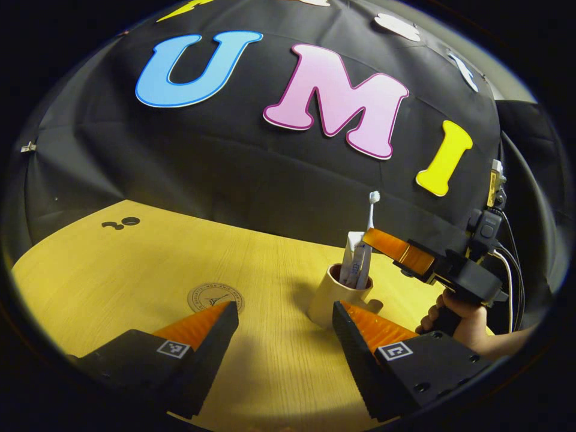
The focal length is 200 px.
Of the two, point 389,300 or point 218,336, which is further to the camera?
point 389,300

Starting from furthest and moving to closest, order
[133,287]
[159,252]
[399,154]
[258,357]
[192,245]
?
[399,154] > [192,245] > [159,252] > [133,287] > [258,357]

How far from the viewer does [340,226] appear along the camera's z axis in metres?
0.547

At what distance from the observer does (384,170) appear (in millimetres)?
474

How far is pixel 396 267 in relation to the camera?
1.708ft

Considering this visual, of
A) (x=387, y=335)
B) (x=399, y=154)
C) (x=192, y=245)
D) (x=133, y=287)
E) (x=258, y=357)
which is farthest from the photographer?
(x=399, y=154)

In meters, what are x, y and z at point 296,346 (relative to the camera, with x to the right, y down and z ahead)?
(0.012, 0.202, 0.206)

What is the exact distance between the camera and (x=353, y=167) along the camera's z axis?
1.546ft

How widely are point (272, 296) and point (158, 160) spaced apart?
0.485 meters

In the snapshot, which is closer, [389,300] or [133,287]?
[133,287]

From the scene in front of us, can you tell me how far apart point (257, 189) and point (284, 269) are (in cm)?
24.1

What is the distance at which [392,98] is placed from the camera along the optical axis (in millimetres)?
373

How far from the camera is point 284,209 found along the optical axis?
1.729ft

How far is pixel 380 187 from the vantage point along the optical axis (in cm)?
49.8

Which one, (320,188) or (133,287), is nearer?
(133,287)

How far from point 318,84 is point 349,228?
1.523 feet

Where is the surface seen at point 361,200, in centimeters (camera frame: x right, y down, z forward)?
(20.7, -5.2, 51.4)

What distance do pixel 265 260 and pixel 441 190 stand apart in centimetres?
62.1

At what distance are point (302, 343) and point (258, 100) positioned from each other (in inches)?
21.47

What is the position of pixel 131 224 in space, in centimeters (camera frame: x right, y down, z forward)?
(-39.1, 2.0, 36.2)

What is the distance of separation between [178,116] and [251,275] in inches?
18.20

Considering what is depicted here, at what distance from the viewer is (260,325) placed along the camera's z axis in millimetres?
233

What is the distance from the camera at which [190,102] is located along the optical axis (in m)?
0.343
